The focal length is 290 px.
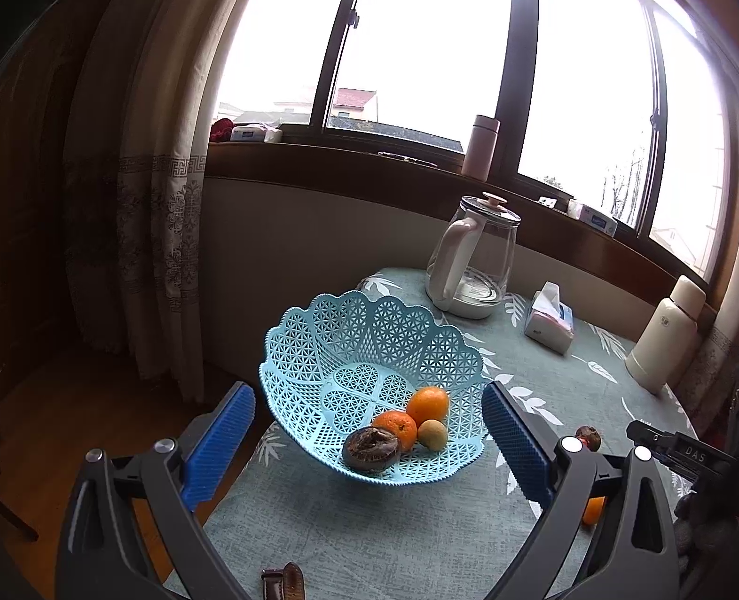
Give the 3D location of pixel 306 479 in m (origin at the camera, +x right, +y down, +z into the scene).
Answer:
(-0.048, 0.138, 0.188)

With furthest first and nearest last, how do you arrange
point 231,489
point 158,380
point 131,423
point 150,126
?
point 158,380 > point 131,423 > point 150,126 > point 231,489

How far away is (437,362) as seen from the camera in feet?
1.03

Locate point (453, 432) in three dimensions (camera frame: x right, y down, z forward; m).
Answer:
(0.079, 0.123, 0.241)

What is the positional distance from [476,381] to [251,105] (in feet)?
3.24

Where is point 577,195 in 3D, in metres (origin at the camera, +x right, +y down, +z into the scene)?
(0.631, -0.321, 0.670)

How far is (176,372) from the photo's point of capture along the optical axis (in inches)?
33.62

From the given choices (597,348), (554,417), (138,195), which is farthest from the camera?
(138,195)

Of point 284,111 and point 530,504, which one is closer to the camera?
point 530,504

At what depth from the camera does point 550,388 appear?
13.47 inches

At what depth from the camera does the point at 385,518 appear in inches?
6.73

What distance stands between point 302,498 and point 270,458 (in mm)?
44

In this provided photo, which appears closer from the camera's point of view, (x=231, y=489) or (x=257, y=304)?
(x=231, y=489)

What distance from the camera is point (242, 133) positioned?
66.6 cm

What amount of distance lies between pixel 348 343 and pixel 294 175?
54.5 cm

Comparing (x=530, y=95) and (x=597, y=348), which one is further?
(x=530, y=95)

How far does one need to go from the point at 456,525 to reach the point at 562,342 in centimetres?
39.0

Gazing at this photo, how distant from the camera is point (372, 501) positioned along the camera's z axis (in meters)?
0.18

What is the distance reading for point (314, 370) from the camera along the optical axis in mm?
284

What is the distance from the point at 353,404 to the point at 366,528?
125mm

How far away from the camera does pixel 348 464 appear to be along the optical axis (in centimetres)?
18.2

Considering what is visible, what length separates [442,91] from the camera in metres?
0.65

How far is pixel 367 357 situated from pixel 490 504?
8.13 inches
